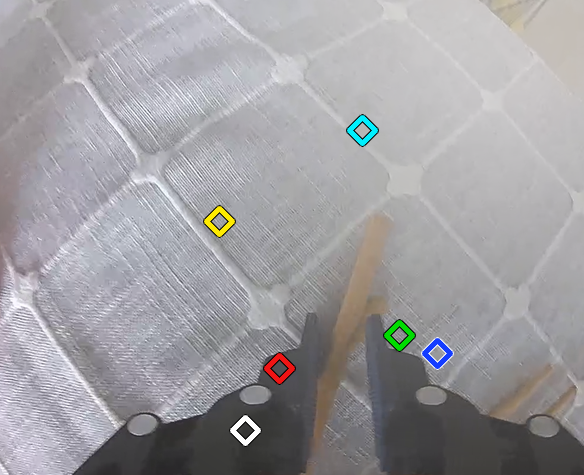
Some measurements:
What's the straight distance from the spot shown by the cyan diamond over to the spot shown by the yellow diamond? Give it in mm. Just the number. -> 66
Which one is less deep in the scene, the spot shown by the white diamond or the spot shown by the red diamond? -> spot shown by the white diamond
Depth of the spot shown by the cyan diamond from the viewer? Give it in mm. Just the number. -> 140
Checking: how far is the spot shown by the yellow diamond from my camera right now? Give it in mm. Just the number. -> 127
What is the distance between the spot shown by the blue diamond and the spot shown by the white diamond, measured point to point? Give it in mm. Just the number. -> 83
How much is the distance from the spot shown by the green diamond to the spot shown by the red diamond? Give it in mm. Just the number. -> 52
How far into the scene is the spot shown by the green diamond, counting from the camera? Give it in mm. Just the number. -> 124
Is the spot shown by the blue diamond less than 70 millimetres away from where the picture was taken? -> Nope
